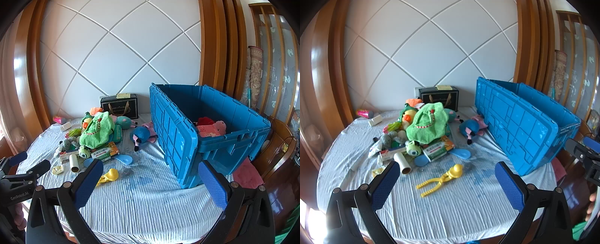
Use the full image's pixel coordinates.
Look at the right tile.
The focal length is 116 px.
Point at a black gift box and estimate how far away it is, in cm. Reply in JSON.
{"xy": [439, 98], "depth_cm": 80.0}
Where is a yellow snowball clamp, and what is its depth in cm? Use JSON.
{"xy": [444, 178], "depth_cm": 42.0}
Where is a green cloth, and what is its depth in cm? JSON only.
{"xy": [427, 122], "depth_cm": 50.5}
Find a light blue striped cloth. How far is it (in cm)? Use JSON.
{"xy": [450, 206], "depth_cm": 33.4}
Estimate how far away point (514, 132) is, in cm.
40.2
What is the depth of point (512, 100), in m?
0.39
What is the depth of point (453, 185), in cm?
40.6
